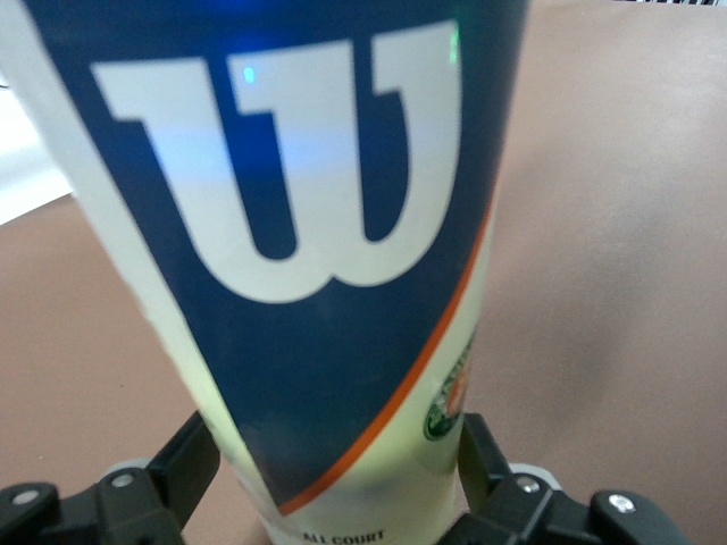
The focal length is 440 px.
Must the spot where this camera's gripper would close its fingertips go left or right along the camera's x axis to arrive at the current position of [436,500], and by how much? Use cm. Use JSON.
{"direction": "right", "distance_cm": 3.2}

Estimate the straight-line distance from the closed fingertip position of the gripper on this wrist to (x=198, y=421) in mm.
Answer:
52

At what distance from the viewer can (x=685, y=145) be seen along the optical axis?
1.390ft

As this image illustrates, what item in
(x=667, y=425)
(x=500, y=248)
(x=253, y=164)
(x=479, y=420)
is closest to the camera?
(x=253, y=164)

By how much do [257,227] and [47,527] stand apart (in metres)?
0.090

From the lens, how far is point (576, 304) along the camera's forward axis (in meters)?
0.275

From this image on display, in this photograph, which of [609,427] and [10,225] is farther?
[10,225]

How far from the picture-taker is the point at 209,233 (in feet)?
0.214

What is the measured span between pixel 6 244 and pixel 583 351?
1.455ft

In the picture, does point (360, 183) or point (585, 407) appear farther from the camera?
point (585, 407)

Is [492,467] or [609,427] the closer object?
[492,467]

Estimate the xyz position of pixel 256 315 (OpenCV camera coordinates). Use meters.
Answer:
(-0.018, 0.006, 0.073)

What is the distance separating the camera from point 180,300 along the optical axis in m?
0.073

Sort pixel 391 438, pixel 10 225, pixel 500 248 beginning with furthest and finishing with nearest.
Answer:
pixel 10 225, pixel 500 248, pixel 391 438

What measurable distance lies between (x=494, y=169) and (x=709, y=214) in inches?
14.12

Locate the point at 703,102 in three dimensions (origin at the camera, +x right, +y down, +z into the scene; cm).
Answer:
(38.4, -20.0, 49.9)

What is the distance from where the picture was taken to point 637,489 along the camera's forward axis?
0.620 ft

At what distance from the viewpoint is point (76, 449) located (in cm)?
22.0

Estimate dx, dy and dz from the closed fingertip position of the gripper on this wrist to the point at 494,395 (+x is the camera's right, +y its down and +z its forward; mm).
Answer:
(77, 0, 65)

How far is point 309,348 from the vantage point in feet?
0.254

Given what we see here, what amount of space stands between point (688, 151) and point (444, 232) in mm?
465

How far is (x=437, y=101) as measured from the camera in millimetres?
61

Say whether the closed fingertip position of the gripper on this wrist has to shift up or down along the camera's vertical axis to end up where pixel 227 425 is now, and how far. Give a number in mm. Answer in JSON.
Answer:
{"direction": "up", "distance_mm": 30}

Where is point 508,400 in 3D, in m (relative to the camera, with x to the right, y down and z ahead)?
(0.073, 0.064, 0.227)

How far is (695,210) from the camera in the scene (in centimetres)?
34.3

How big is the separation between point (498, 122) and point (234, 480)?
0.197 m

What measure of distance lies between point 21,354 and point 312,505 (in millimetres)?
256
